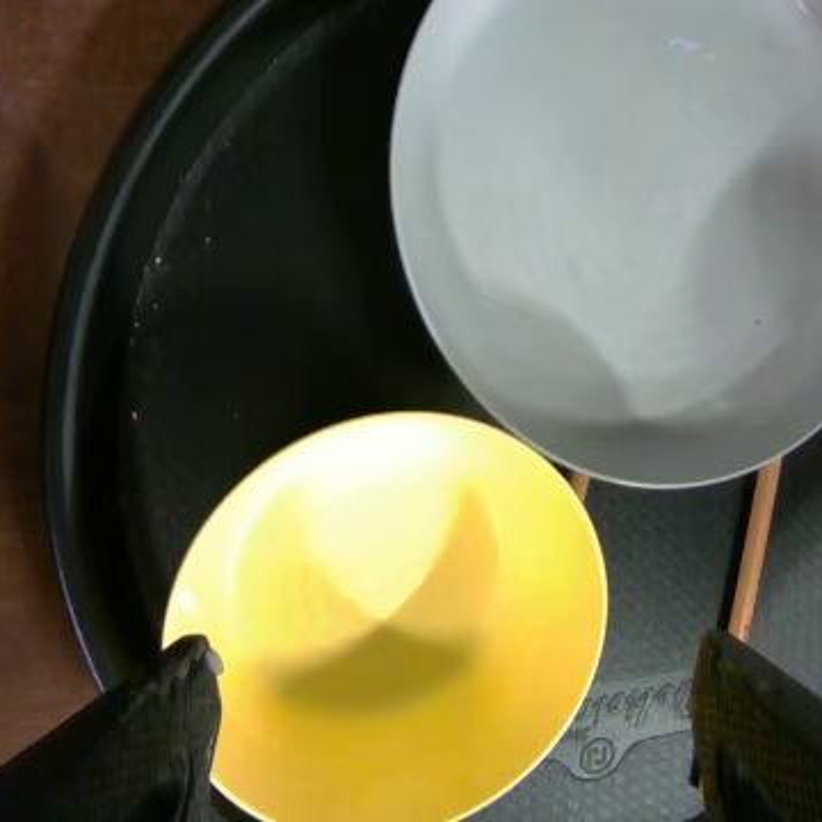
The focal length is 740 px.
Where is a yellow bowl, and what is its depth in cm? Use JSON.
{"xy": [391, 583], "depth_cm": 23.9}
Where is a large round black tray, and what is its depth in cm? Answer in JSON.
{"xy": [238, 332], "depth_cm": 21.9}
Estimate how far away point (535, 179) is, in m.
0.237
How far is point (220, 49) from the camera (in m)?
0.190
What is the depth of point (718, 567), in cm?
28.3
